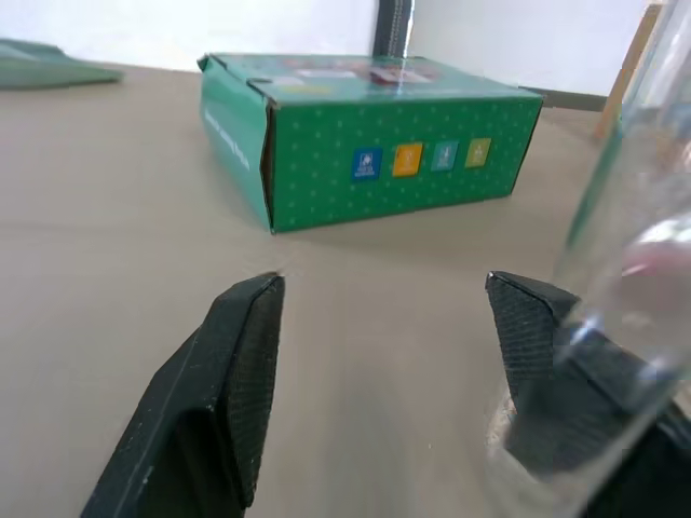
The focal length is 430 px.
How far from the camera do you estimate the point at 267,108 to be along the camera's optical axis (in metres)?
0.197

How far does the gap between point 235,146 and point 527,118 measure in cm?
18.5

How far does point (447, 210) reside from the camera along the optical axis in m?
0.279

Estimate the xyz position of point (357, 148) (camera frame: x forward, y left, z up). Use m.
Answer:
(0.226, -0.006, 0.060)

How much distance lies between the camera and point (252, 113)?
0.212 meters

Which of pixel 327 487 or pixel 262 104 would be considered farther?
pixel 262 104

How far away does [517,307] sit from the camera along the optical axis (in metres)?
0.089

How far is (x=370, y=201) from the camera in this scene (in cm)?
24.8

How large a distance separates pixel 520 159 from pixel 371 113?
0.422 ft

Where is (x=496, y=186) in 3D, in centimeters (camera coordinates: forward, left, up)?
(29.5, -10.4, 5.2)

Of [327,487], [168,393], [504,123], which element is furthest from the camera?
[504,123]

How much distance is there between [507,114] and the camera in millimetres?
265

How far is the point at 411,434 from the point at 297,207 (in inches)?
5.35

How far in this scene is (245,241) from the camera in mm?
224

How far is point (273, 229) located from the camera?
230 millimetres

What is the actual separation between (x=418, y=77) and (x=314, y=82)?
8.1 centimetres

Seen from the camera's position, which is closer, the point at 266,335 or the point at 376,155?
the point at 266,335

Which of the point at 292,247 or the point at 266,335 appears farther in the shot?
the point at 292,247

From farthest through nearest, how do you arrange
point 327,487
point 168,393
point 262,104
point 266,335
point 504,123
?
point 504,123
point 262,104
point 327,487
point 266,335
point 168,393

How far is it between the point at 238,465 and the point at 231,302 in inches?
1.10

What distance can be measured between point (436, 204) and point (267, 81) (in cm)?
12.8

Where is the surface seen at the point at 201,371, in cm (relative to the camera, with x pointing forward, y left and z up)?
(6.3, 2.2, -1.6)

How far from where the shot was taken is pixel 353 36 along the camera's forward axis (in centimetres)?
64.8
